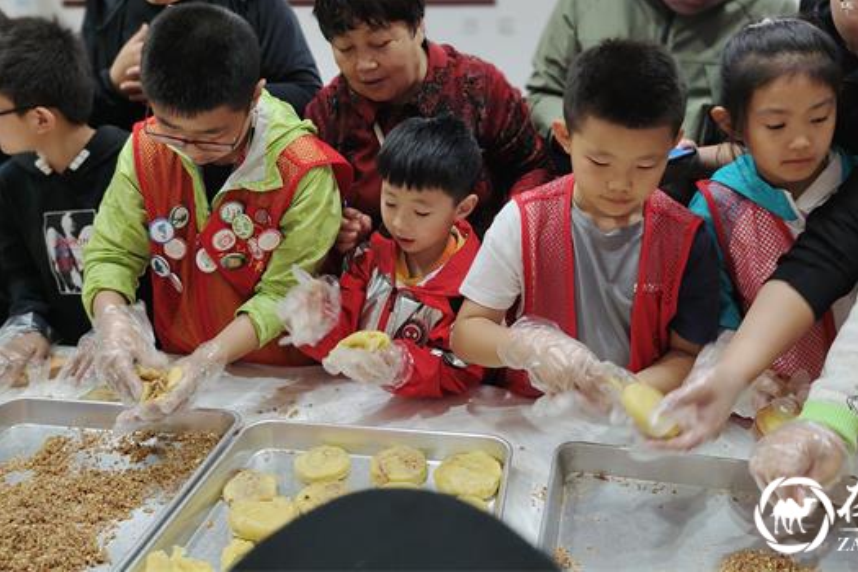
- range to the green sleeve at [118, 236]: 144cm
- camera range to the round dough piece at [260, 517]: 117cm
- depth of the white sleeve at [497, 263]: 130cm
